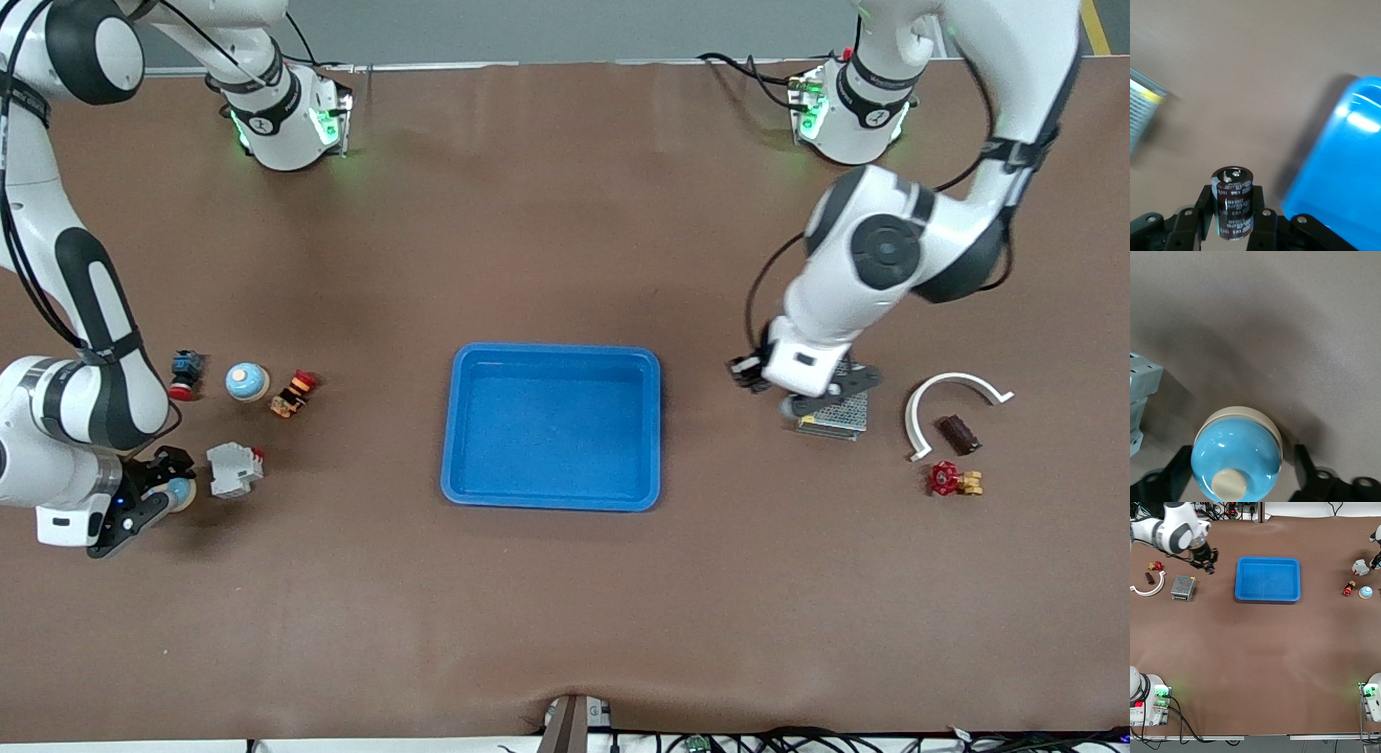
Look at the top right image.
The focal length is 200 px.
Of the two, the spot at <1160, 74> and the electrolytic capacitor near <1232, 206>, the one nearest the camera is the electrolytic capacitor near <1232, 206>.
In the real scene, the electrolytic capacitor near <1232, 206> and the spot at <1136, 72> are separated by 22.9 centimeters, point to point.
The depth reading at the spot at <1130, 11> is 25.1 centimeters.
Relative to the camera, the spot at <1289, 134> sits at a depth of 30.9 centimeters.
